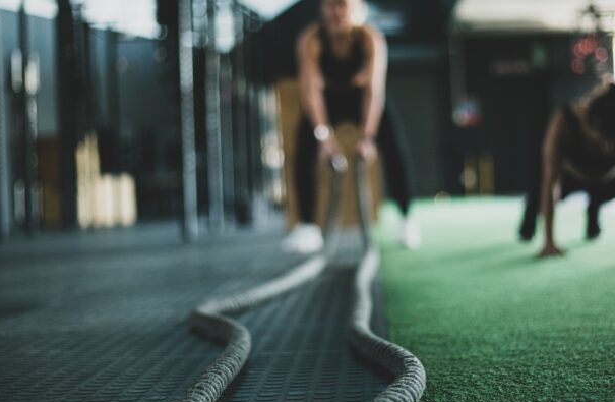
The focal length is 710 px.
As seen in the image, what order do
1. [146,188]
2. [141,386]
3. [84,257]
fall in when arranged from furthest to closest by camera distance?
[146,188]
[84,257]
[141,386]

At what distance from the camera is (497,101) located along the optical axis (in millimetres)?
13857

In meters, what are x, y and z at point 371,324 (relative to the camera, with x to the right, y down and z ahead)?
(0.15, 0.28, 1.64)

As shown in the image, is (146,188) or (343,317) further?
(146,188)

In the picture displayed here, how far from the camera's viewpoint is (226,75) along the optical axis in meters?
8.27

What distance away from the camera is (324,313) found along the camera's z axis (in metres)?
1.89

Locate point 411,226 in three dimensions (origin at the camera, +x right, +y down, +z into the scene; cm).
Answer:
(55, 14, 376)

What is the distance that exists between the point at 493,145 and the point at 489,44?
6.46 ft

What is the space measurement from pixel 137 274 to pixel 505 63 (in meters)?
12.1

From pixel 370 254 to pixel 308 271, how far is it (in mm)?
258

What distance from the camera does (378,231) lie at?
17.1 ft

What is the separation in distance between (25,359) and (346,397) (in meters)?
0.75

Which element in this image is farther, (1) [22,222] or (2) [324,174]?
(1) [22,222]

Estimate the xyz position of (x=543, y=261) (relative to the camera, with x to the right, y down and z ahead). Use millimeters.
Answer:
(915, 233, 2726)

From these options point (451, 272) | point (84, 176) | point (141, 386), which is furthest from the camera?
point (84, 176)

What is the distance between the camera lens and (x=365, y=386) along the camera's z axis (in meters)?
1.15

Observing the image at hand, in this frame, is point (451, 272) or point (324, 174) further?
point (324, 174)

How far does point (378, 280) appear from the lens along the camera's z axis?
2.45 meters

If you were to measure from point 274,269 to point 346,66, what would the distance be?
112 centimetres

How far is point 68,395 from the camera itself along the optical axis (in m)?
1.19

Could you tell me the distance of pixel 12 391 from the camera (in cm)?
124

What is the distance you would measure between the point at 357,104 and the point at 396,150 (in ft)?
1.00

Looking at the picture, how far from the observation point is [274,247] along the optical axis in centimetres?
397
